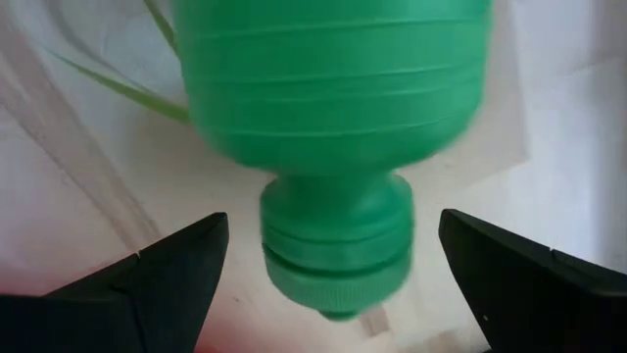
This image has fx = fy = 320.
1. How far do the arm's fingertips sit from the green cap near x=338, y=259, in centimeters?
Around 2.8 centimeters to the green cap near x=338, y=259.
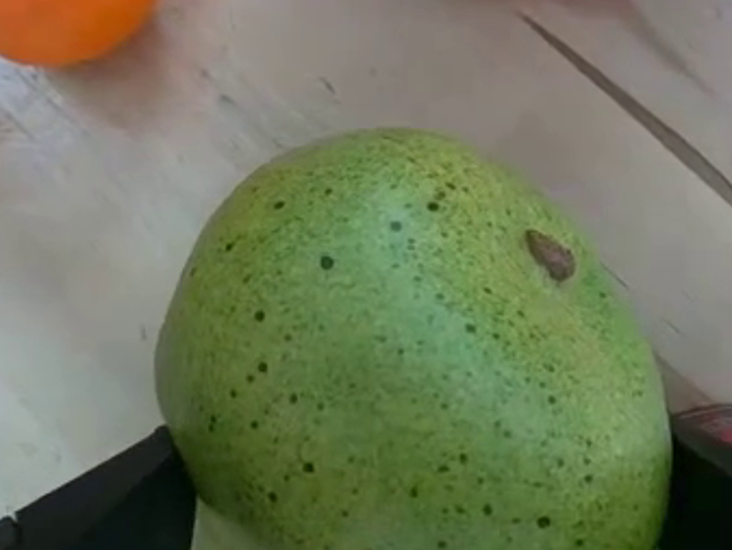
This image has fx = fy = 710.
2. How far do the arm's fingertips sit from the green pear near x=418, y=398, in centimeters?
Around 3.4 centimeters to the green pear near x=418, y=398.
